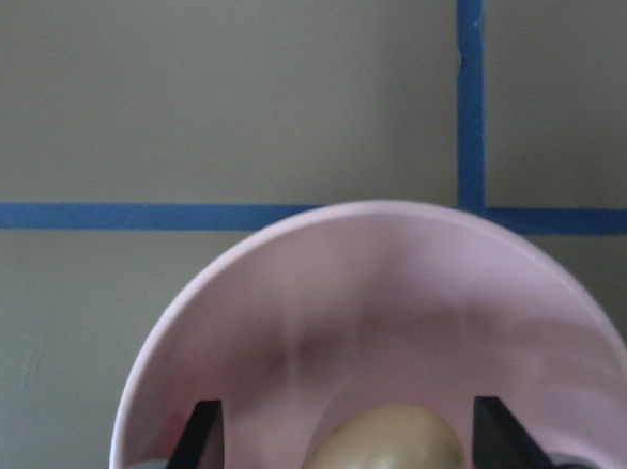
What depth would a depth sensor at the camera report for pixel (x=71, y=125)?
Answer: Roughly 17.6 centimeters.
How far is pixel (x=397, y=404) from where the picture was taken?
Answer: Roughly 17.4 centimeters.
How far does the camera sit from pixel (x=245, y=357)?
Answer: Roughly 16.5 centimeters.
